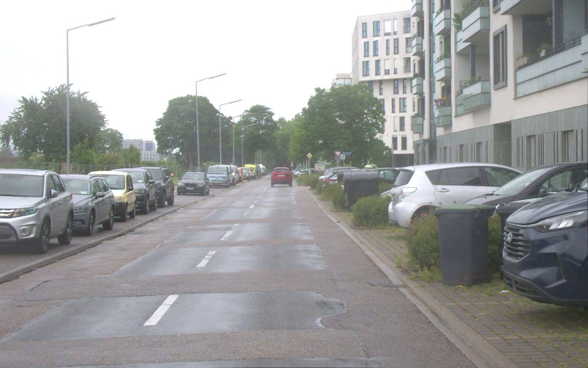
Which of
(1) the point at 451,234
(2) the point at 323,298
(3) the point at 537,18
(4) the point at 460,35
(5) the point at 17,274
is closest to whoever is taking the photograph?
(2) the point at 323,298

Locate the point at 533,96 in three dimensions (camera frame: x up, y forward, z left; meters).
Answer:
(3.37, 42.71, -9.80)

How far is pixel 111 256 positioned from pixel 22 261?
201 cm

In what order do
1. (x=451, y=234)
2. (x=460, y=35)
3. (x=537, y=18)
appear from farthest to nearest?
(x=460, y=35) → (x=537, y=18) → (x=451, y=234)

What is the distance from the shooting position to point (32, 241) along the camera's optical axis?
775 inches

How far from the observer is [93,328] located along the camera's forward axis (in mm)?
10811

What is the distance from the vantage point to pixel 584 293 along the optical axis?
9.55 m

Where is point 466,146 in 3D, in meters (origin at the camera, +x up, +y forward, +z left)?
(1.89, 59.03, -9.82)

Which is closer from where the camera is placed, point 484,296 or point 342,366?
point 342,366

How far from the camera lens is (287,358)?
8.49 metres

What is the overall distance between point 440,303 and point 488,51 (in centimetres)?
4758

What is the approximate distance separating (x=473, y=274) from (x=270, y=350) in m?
5.43

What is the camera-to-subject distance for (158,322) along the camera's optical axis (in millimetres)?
10778

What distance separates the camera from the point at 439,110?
7118 centimetres

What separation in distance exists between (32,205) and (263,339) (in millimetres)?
11473

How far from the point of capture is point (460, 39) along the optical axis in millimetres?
60473

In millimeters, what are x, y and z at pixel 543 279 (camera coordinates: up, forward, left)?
(-915, 9786, -2345)

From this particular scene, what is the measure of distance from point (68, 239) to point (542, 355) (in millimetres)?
15410

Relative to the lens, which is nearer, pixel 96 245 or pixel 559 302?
pixel 559 302

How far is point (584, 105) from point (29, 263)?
21982 mm

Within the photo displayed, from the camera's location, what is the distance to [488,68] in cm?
5986

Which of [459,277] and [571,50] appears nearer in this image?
[459,277]

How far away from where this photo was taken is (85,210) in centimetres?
2549
